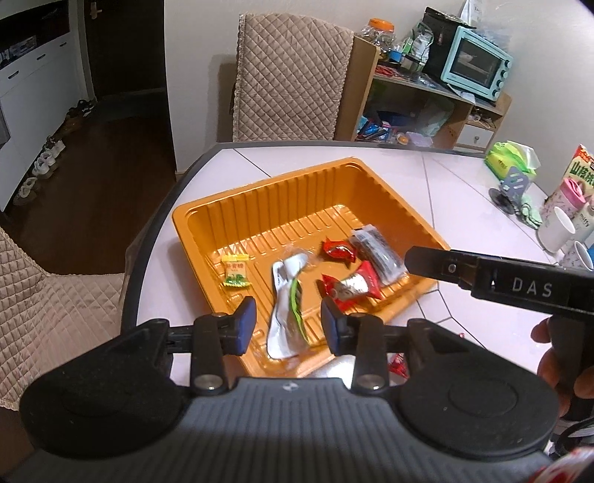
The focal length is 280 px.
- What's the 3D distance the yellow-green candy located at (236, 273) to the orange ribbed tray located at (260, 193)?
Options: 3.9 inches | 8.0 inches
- 3.9 inches
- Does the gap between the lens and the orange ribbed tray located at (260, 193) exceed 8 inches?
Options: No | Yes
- Yes
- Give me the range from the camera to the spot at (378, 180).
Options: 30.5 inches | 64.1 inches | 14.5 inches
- 14.5 inches
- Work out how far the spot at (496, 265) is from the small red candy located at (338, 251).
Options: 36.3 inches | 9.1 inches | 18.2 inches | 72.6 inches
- 9.1 inches
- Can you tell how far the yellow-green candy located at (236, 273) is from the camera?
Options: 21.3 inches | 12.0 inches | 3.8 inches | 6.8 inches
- 12.0 inches
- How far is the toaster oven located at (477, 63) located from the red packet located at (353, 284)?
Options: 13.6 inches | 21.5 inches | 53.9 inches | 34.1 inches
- 53.9 inches
